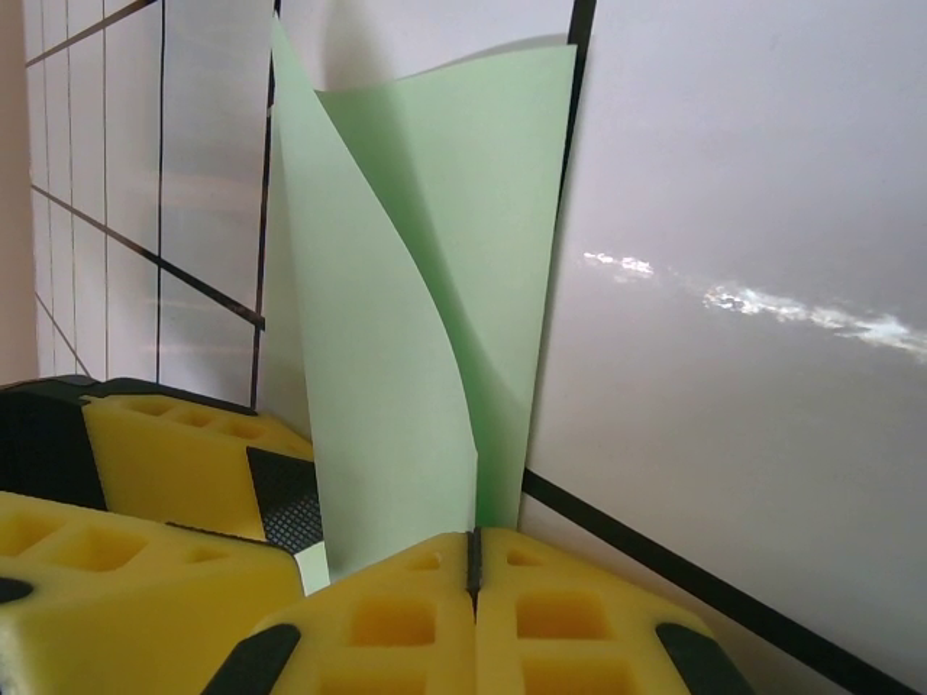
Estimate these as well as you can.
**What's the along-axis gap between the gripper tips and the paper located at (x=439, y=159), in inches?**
~1.5 inches

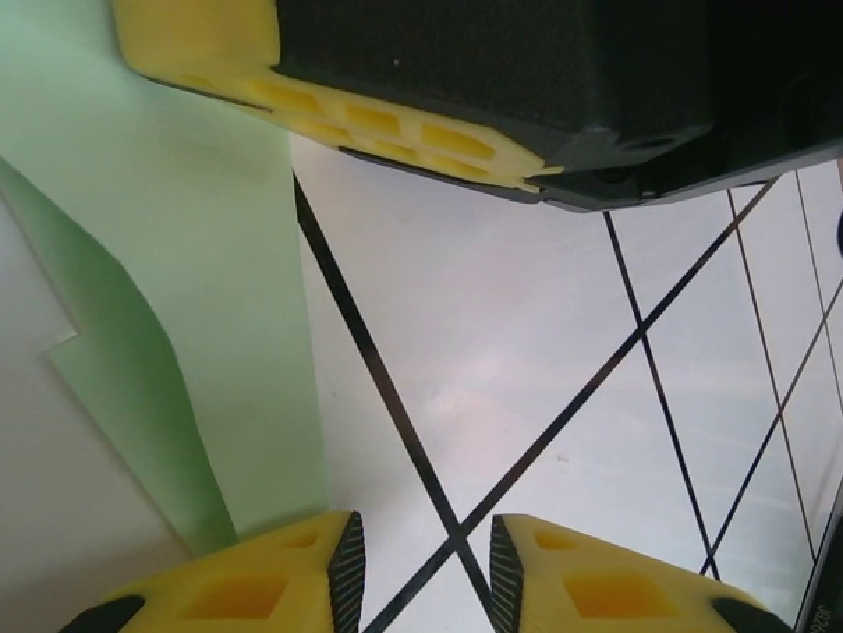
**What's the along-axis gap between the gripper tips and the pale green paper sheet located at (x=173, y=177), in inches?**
~0.8 inches

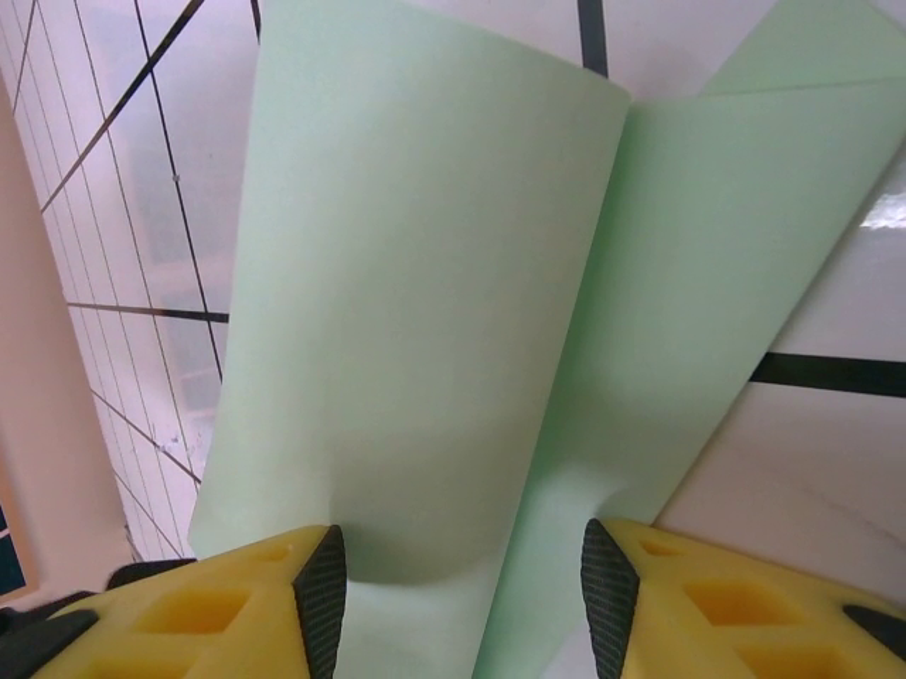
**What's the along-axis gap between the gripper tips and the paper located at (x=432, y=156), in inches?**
~0.4 inches

